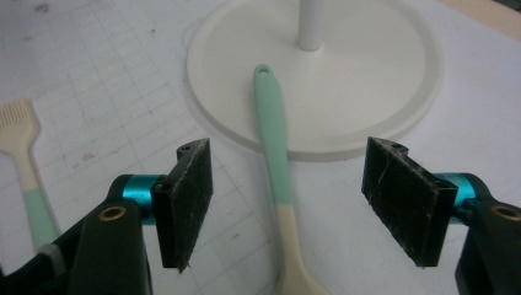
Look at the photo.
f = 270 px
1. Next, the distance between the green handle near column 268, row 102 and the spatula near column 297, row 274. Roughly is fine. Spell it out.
Eleven centimetres
